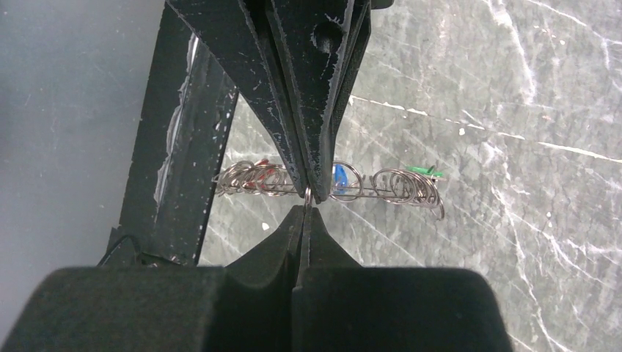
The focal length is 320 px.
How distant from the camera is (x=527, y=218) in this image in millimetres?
329

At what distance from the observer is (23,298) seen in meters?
0.448

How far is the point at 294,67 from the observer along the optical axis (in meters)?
0.088

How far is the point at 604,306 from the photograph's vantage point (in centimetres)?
31.9

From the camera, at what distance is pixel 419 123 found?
0.344 metres

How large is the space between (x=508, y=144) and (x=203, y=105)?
1.134 ft

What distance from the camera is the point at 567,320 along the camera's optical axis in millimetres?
326

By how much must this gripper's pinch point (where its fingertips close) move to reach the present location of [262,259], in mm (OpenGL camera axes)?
(-9, -4, 65)

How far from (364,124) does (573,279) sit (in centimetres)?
26.8

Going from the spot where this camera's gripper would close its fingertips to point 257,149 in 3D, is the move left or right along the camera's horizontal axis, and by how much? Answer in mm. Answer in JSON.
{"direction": "left", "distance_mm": 65}

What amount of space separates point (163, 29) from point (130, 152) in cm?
15.8

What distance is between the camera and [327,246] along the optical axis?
0.094m

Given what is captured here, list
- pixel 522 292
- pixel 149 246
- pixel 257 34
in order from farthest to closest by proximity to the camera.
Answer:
pixel 149 246 → pixel 522 292 → pixel 257 34

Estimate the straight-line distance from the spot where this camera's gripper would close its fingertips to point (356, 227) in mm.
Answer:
222

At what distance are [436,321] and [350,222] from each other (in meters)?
0.336

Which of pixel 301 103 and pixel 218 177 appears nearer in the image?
pixel 301 103

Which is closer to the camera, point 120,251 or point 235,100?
point 235,100

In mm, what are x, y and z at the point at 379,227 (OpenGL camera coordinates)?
(70, -60, -356)

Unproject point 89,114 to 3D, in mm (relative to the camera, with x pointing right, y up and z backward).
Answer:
(-299, 79, -414)

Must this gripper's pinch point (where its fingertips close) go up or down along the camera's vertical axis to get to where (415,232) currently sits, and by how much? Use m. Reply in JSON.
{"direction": "down", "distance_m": 0.045}

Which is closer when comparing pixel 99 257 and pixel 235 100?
pixel 235 100

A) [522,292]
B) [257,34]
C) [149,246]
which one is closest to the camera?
[257,34]

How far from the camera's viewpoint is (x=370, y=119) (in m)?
0.353

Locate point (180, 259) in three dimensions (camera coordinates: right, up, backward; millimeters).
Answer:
(-173, -108, -402)

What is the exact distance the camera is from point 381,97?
0.350 metres

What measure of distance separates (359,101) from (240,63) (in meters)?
0.279

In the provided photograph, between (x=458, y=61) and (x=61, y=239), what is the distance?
0.550 m
